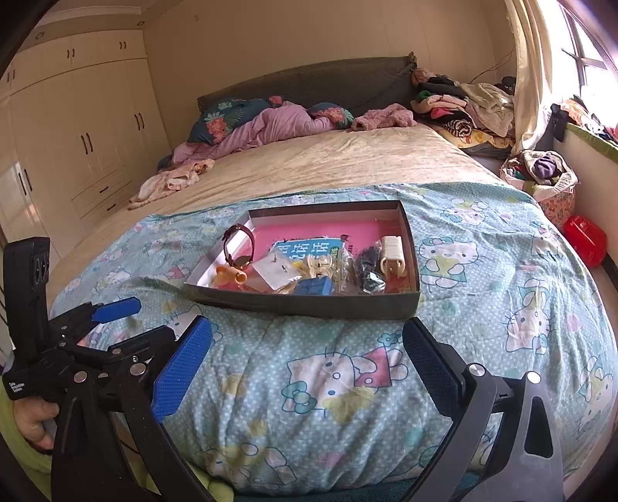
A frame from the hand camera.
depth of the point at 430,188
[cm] About 48.7 centimetres
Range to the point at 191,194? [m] About 0.849 metres
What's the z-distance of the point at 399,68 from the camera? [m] About 1.437 metres
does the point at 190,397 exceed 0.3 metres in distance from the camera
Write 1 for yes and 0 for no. 0
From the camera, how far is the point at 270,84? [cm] About 175.3 centimetres
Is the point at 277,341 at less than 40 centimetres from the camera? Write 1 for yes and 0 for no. 1
